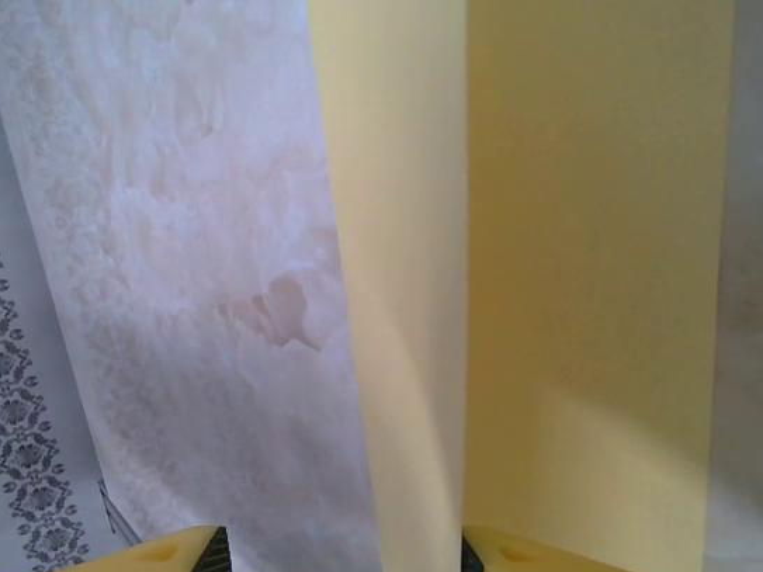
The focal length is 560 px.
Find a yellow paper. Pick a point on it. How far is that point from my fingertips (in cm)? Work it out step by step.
Where the fingertips would meet: at (339, 552), depth: about 9.3 cm
Yellow paper: at (599, 97), depth: about 9.3 cm
Ahead = object depth - fingertip depth = 9.3 - 9.3 = 0.0 cm
Right of the fingertips: about 4.4 cm
Down from the fingertips: about -7.7 cm
Straight-line distance = sqrt(ahead^2 + right^2 + down^2) = sqrt(0.0^2 + 4.4^2 + (-7.7)^2) = 8.9 cm
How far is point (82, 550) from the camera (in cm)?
73.1
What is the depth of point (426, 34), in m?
0.117
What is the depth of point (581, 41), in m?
0.093
